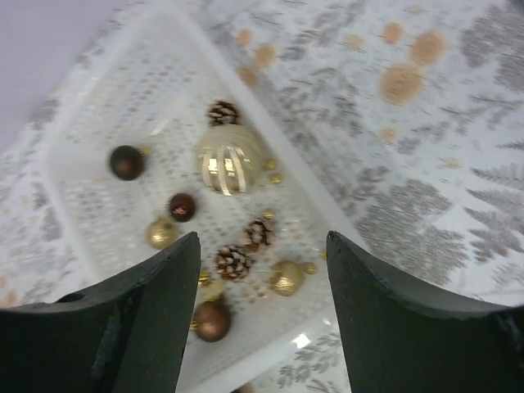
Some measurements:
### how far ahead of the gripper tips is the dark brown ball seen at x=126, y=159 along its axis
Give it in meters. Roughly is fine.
~0.22 m

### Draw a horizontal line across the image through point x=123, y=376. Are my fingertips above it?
yes

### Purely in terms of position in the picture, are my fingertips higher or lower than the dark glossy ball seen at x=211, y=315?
higher

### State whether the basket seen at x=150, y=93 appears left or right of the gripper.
left

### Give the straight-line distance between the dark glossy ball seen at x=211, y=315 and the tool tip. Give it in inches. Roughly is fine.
~9 in

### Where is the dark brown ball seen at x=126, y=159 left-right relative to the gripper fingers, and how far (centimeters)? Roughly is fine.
left by 18 cm

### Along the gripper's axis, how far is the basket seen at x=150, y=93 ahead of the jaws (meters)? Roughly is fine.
~0.30 m

